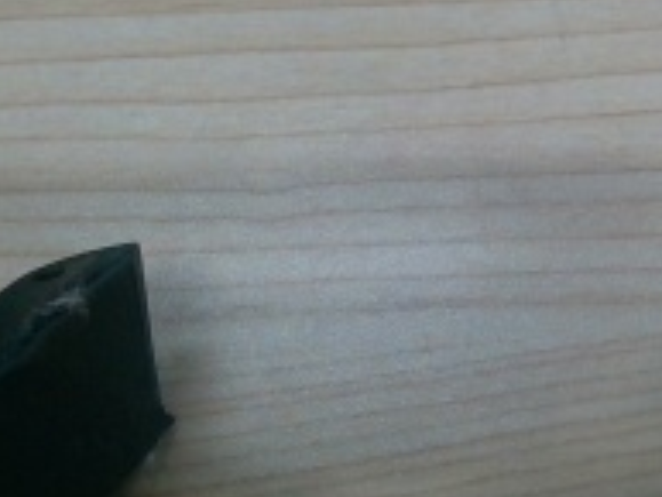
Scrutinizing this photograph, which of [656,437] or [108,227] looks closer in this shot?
[656,437]

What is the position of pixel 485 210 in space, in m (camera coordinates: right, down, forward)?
(0.022, -0.005, 0.105)

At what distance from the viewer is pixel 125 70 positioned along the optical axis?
0.12m

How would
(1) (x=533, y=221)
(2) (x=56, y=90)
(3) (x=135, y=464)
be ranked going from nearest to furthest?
(3) (x=135, y=464)
(1) (x=533, y=221)
(2) (x=56, y=90)

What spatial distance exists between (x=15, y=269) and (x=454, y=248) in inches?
2.42

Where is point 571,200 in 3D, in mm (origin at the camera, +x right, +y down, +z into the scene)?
(35, -7, 104)

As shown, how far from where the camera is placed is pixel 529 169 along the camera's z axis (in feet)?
0.35

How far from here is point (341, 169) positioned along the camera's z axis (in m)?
0.11

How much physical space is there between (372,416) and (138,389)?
2.9 cm

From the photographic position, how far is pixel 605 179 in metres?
0.10

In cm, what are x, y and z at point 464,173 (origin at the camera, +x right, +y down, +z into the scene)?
(2.0, -1.1, 10.8)

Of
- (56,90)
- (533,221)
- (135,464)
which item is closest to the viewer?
(135,464)

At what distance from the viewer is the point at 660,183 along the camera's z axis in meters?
0.10

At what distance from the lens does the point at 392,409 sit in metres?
0.10

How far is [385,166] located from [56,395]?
0.06 metres

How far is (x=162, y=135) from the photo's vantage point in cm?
11.8

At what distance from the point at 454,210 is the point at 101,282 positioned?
5.1 centimetres

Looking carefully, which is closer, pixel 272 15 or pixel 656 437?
pixel 656 437

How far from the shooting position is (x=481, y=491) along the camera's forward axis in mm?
89

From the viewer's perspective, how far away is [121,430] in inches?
3.09

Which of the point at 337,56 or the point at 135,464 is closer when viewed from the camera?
the point at 135,464

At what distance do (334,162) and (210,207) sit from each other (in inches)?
0.75
